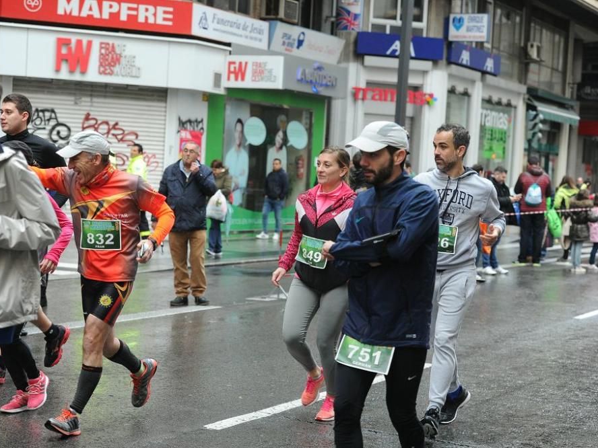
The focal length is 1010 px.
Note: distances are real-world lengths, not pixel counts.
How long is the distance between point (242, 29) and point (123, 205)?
55.1 ft

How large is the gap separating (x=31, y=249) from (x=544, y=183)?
15.3 meters

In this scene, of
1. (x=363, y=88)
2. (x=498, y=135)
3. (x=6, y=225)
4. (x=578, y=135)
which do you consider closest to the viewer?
(x=6, y=225)

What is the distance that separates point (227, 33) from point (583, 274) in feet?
30.8

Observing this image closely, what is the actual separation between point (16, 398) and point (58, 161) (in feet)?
6.45

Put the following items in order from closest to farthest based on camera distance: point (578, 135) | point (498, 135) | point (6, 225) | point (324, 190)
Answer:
1. point (6, 225)
2. point (324, 190)
3. point (498, 135)
4. point (578, 135)

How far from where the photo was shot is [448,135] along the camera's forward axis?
6.42 m

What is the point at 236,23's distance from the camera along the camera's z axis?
22.1m

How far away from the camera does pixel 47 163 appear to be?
7.54m

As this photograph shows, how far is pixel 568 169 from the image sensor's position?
4018cm

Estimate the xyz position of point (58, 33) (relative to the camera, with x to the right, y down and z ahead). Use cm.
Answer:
(-473, -376, 1976)

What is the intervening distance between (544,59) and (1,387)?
31748 millimetres

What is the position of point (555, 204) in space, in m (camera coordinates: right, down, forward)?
(4.90, -0.38, 19.30)

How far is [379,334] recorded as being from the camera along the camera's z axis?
4.65 metres

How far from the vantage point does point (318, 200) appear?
21.5 feet

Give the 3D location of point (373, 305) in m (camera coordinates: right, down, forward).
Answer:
(0.35, 0.38, 4.67)

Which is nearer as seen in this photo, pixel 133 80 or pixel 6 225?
pixel 6 225

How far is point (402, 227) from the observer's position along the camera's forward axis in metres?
4.59

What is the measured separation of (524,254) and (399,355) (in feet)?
47.5

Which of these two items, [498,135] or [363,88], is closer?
[363,88]

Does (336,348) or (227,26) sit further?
(227,26)

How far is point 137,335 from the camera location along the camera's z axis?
949cm

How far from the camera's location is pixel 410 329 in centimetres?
466
